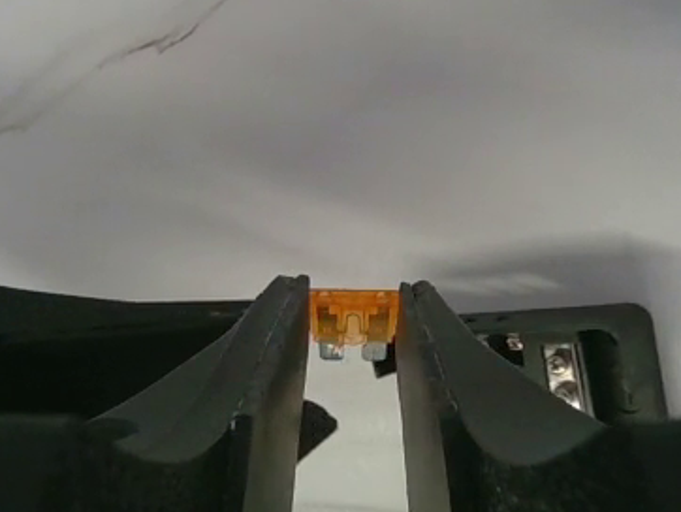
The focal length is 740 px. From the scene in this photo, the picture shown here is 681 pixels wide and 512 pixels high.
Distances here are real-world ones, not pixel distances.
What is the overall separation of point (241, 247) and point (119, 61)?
0.12 m

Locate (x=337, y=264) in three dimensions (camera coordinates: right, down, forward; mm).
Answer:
(-1, 3, 305)

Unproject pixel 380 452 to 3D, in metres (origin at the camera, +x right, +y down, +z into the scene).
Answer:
(0.017, 0.080, 0.306)

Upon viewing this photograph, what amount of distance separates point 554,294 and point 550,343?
0.03 metres

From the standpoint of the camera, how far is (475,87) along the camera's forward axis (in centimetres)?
25.4

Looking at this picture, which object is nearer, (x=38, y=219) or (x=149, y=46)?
(x=149, y=46)

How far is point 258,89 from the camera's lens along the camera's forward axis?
0.32 metres

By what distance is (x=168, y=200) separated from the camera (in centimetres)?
36.7

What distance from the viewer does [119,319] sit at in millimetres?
180

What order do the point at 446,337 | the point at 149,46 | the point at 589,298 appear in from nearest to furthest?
the point at 446,337
the point at 589,298
the point at 149,46

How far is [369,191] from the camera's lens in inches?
11.40

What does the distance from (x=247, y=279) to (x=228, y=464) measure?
0.28 meters

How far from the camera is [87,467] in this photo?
0.04 metres

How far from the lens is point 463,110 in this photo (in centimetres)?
25.8

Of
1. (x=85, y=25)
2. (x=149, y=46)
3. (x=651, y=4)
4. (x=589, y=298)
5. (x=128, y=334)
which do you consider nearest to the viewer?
(x=128, y=334)

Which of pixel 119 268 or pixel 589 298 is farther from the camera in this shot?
pixel 119 268

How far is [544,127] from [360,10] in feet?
0.29

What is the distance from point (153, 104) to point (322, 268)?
128mm

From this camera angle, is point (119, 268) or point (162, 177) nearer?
point (162, 177)

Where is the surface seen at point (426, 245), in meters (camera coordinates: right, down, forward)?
(0.032, -0.004, 0.278)

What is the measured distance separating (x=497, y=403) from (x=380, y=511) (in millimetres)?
243

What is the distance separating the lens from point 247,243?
1.104 ft

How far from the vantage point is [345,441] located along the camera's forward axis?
12.47 inches
